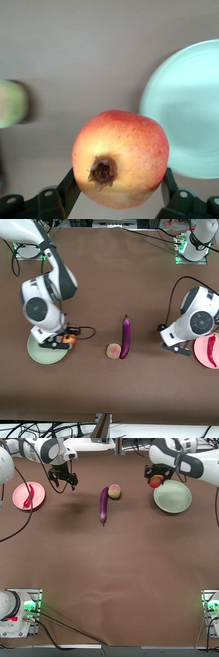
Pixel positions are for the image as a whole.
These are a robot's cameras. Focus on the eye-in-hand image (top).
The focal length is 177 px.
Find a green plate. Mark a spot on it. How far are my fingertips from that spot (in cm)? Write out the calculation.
Where the fingertips would meet: at (122, 174), depth ≈ 16.4 cm
Green plate: at (215, 106), depth ≈ 29.5 cm
Forward = object depth − fingertip depth = 29.5 − 16.4 = 13.1 cm
Right of the fingertips ≈ 14.7 cm
Down from the fingertips ≈ -6.5 cm
Total distance = √(forward² + right² + down²) = √(13.1² + 14.7² + (-6.5)²) = 20.7 cm
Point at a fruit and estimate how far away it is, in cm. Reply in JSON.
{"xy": [121, 157], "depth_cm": 11.3}
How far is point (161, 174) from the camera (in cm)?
12.6
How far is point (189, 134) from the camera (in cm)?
30.7
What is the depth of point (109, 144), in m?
0.115
